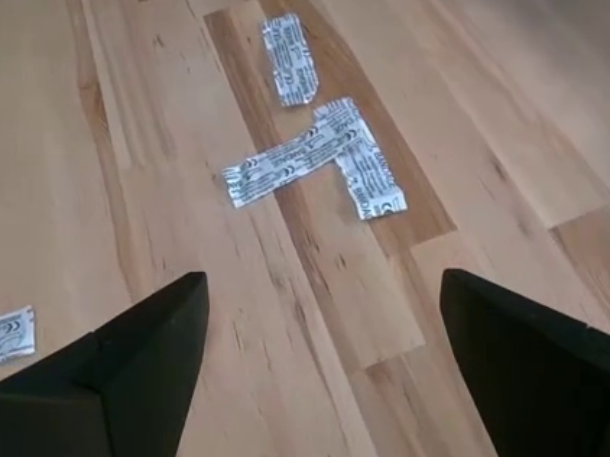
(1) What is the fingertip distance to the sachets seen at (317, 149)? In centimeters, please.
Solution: 19.2
